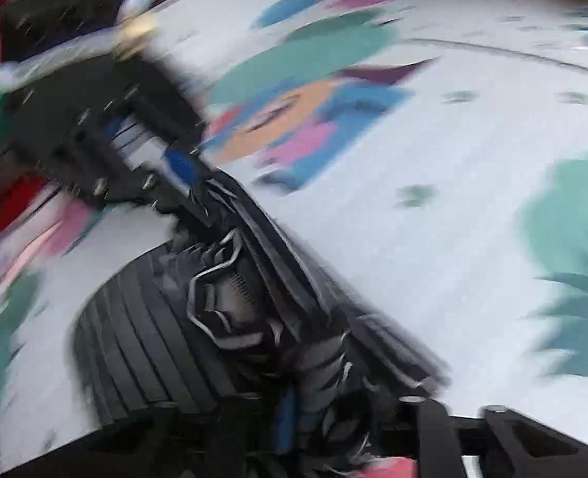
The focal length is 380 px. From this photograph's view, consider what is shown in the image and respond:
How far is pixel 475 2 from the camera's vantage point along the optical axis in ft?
1.695

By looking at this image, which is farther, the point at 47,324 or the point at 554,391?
the point at 47,324

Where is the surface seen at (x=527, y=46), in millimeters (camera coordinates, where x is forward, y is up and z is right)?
(363, 245, 269)

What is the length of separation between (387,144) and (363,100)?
0.326 feet

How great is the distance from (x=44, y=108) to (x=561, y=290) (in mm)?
307

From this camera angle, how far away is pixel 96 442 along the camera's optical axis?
0.064 m

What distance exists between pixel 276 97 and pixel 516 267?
0.402 meters

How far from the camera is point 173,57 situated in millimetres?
826

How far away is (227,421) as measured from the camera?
0.256 feet

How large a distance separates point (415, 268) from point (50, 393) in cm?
36.9

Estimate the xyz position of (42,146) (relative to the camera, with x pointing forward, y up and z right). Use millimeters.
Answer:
(166, 51, -129)

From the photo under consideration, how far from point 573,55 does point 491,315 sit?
1.158ft

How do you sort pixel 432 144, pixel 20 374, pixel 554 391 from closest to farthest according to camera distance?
pixel 554 391 → pixel 432 144 → pixel 20 374

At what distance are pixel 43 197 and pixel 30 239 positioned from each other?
7.6cm

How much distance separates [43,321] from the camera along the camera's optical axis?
0.420 metres

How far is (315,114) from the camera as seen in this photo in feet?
1.383

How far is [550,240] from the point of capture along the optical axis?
0.656 feet

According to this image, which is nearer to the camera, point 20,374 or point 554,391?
point 554,391

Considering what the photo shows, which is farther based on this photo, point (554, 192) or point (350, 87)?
point (350, 87)

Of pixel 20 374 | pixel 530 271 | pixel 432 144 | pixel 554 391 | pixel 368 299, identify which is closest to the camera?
pixel 554 391

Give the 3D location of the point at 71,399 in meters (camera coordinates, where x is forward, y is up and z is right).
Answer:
(0.300, -0.141, -0.215)

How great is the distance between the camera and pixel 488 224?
0.228 m

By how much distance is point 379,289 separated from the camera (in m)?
0.233
